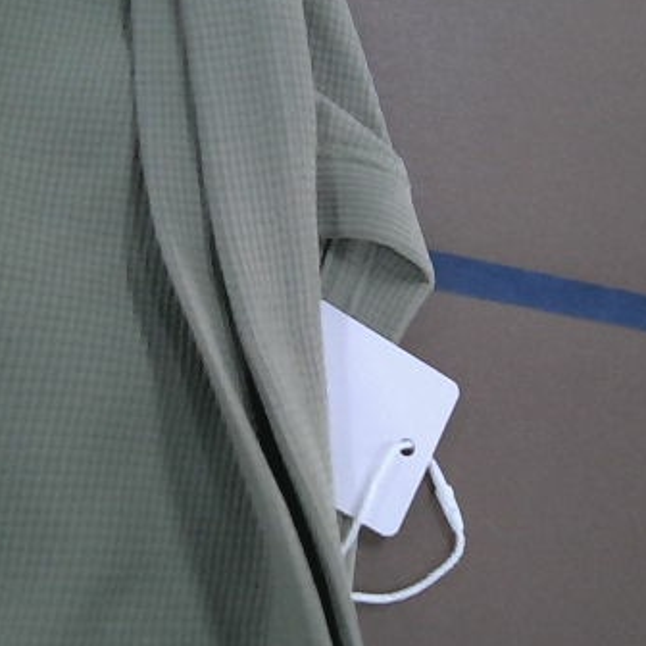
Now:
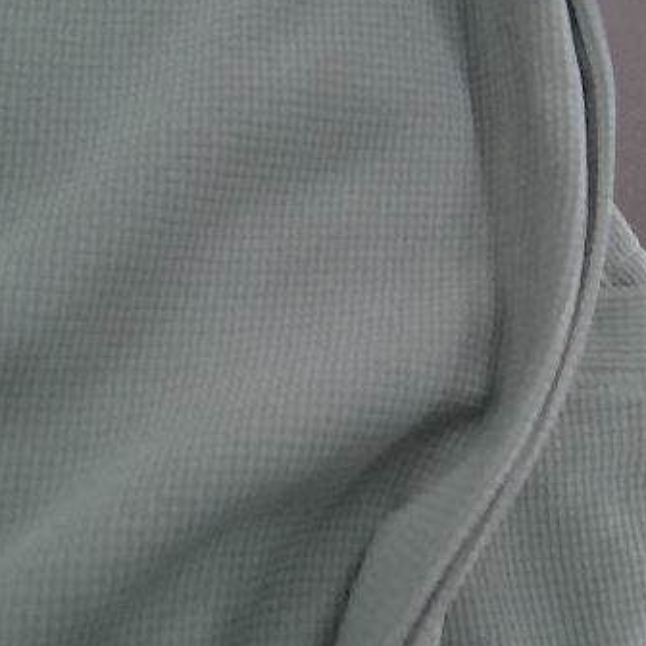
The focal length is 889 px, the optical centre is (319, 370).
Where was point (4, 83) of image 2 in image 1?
out of view
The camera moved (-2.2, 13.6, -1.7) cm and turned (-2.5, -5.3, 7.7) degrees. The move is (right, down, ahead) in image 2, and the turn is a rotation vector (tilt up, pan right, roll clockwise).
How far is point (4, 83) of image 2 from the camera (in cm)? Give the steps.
Match in image 1: out of view, so can't triangulate
Depth by eye: about 17.9 cm
